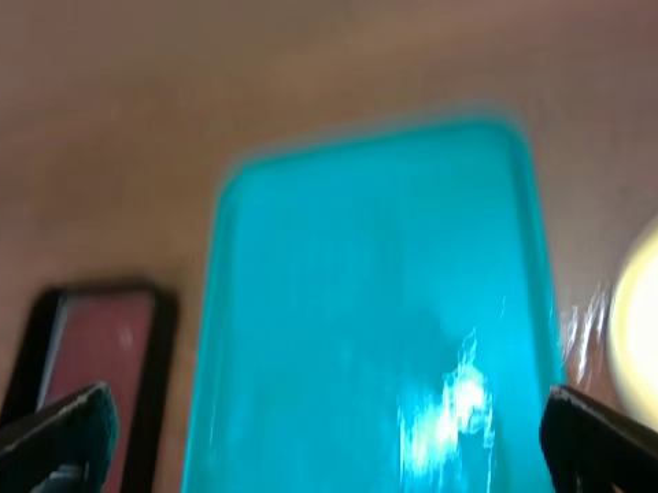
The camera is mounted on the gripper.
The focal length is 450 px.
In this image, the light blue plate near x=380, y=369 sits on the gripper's right.
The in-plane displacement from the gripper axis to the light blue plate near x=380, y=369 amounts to 43 mm right and 171 mm down.
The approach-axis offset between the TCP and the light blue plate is 216 mm.
